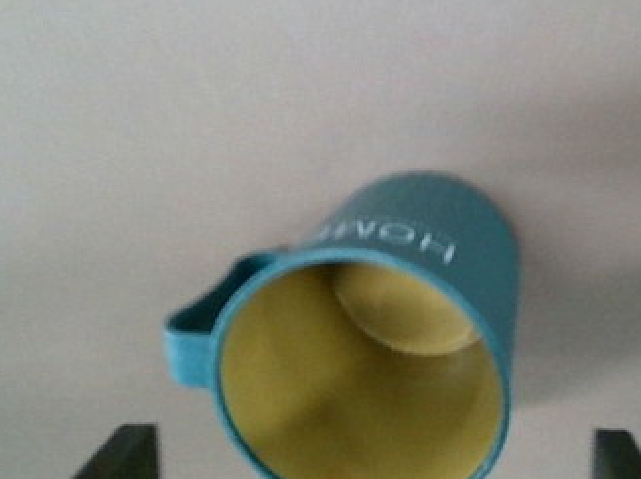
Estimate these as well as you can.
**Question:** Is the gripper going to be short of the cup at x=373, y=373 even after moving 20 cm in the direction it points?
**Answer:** no

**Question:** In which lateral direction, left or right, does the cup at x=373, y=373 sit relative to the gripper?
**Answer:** left

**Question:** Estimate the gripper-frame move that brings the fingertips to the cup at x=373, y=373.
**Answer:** 1.1 cm to the left, 3.0 cm down, 11.8 cm forward

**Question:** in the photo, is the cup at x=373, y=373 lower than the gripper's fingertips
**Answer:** no

